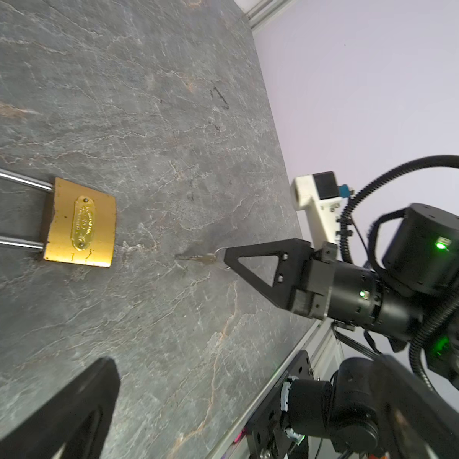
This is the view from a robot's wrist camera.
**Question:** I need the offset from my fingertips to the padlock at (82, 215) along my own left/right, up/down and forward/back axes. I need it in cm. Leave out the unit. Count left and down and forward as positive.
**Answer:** (11.2, -0.9, 11.2)

